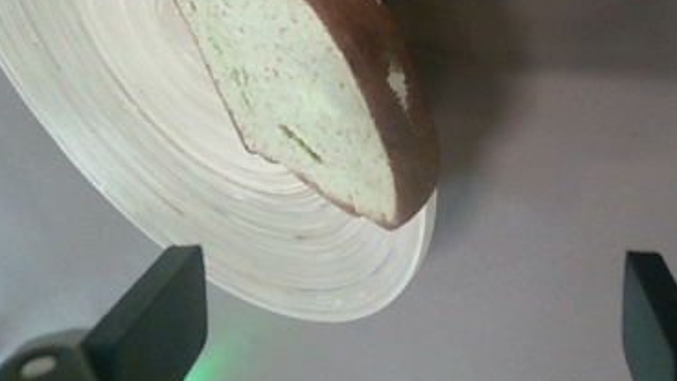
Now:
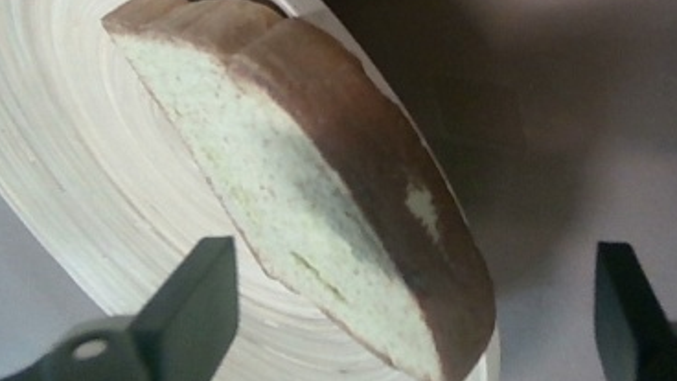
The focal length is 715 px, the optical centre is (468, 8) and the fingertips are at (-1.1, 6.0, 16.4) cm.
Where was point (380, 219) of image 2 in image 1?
[369, 89]
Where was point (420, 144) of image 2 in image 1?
[400, 40]
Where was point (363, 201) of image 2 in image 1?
[358, 74]
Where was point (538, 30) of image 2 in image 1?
out of view
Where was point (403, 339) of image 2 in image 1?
[368, 186]
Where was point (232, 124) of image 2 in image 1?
[253, 16]
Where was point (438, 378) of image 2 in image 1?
[392, 214]
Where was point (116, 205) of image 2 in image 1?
[109, 87]
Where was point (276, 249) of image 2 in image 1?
[265, 124]
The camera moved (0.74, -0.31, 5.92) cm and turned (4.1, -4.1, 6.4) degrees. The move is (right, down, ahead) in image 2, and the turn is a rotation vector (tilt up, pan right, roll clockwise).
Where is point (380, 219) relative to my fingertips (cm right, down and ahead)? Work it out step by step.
Same point in image 1: (369, 89)
Lens distortion: small
Corrected for the turn = (369, 89) rotated by (-4.1, 4.1, -6.4) degrees = (432, 148)
Shift in y = 148 - 219 = -71 px
Pixels from centre = 148 - 8 = 140 px
Depth = (focal length * move down - pixels from centre * move ahead) / shift = (715 * (-0.31) - 140 * 5.92) / (-71) = (-221.65 - 828.8) / (-71) = -1050.45 / (-71) = 14.8 cm
Right of the camera = (x - centre x) * depth / focal length = (380 - 468) * 14.8 / 715 = -1.8 cm
Down from the camera = (y - centre y) * depth / focal length = (219 - 8) * 14.8 / 715 = 4.4 cm
Offset = (right, down, depth) - fingertips = (-1.8, 4.4, 14.8) - (-1.1, 6.0, 16.4) = (-0.7, -1.6, -1.6) cm
Is that point where the fingertips would close? maybe
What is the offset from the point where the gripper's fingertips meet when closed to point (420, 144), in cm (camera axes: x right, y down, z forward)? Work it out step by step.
Same point in image 1: (400, 40)
Lens distortion: small
Corrected for the turn = (400, 40) rotated by (-4.1, 4.1, -6.4) degrees = (458, 96)
Shift in y = 96 - 144 = -48 px
Pixels from centre = 96 - 8 = 88 px
Depth = (focal length * move down - pixels from centre * move ahead) / shift = (715 * (-0.31) - 88 * 5.92) / (-48) = (-221.65 - 520.96) / (-48) = -742.61 / (-48) = 15.5 cm
Right of the camera = (x - centre x) * depth / focal length = (420 - 468) * 15.5 / 715 = -1.0 cm
Down from the camera = (y - centre y) * depth / focal length = (144 - 8) * 15.5 / 715 = 2.9 cm
Offset = (right, down, depth) - fingertips = (-1.0, 2.9, 15.5) - (-1.1, 6.0, 16.4) = (0.1, -3.1, -0.9) cm
Is that point where the fingertips would close? no
